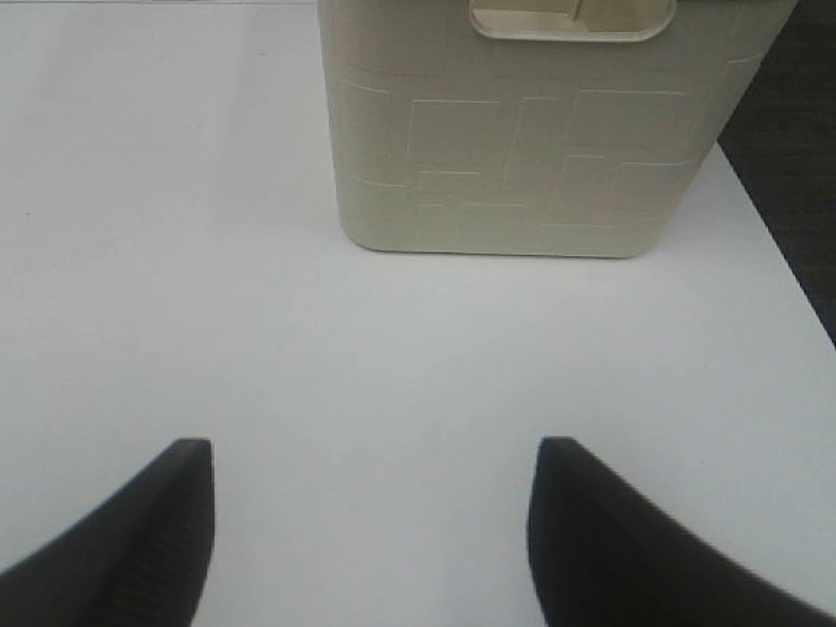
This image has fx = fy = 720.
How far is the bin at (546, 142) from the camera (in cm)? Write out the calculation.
Actual size ≈ 21.9 cm
Edges: (329, 120), (728, 120)
Size in pixels = 728 - 329 = 399 px
Depth = focal length * actual size / size in pixels = 720 * 21.9 / 399 = 39.5 cm
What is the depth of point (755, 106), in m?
2.031
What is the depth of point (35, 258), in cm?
47.7
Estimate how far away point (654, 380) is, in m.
0.434
